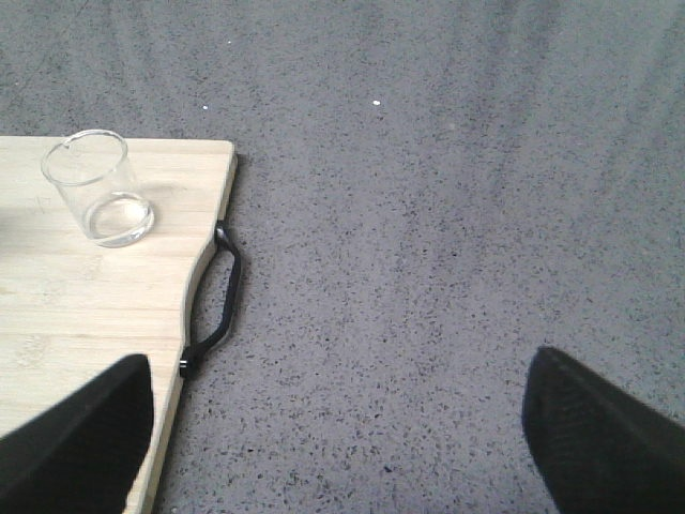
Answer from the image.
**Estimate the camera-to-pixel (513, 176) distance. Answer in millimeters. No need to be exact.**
412 mm

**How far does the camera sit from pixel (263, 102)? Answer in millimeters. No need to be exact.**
476 mm

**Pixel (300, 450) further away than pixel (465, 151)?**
no

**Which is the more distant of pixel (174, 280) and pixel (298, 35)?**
pixel (298, 35)

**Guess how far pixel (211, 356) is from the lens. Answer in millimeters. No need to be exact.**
313 mm

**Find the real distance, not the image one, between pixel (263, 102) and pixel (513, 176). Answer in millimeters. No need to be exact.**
228 mm

